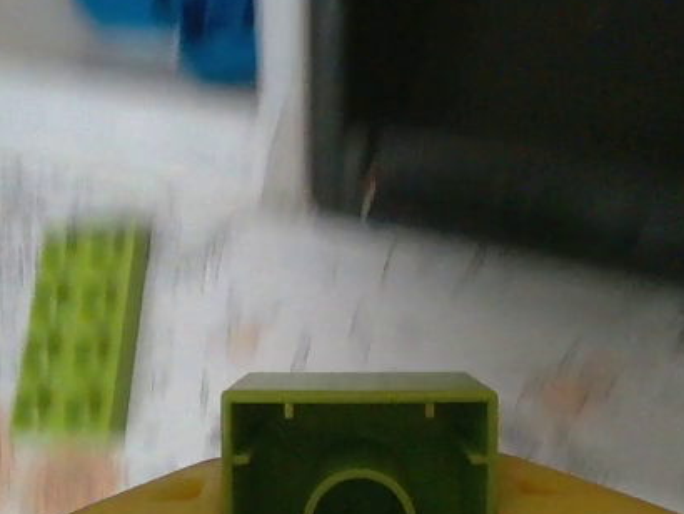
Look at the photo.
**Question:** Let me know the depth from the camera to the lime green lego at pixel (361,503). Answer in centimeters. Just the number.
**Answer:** 8.3

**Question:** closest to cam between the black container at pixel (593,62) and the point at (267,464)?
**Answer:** point at (267,464)

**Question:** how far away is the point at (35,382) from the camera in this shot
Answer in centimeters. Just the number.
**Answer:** 19.0

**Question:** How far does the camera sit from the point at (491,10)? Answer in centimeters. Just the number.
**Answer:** 20.2

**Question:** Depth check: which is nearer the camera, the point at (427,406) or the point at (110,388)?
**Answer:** point at (427,406)

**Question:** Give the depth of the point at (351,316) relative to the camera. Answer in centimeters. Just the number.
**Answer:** 18.7

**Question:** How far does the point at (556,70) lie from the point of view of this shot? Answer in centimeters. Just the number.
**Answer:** 19.2

